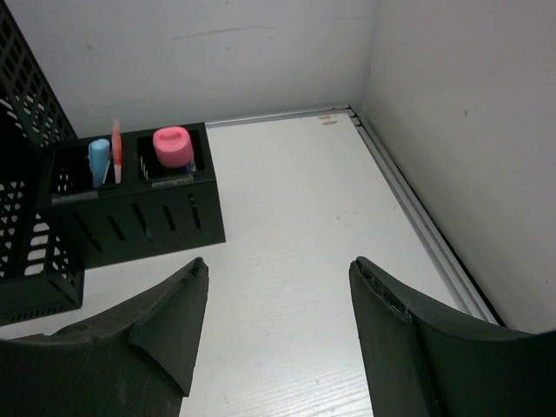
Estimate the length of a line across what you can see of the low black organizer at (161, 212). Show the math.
Actual size ≈ 18.1 cm
Opposite edges: (38, 210), (216, 183)
Size in pixels = √((216 - 38)² + (210 - 183)²) = 180 px
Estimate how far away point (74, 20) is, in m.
0.504
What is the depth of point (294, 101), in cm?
70.2
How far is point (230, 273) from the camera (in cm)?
44.9
